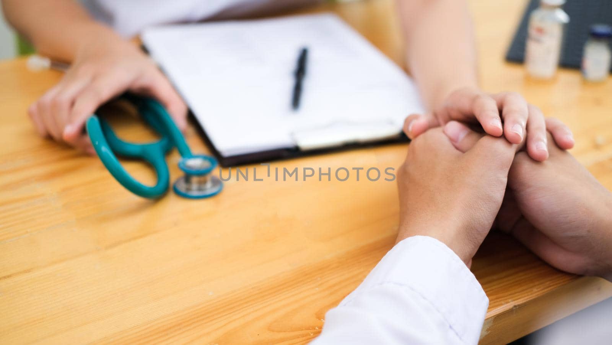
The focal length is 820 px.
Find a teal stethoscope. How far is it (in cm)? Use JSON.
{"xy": [155, 155], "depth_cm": 94.6}
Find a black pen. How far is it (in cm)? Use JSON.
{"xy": [299, 78], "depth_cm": 109.4}
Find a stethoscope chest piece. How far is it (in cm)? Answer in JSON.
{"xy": [197, 177], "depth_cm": 91.5}
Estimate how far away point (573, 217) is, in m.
0.811
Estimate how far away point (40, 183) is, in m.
0.925
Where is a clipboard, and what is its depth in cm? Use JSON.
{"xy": [264, 79], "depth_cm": 110.4}
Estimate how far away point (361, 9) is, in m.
1.433
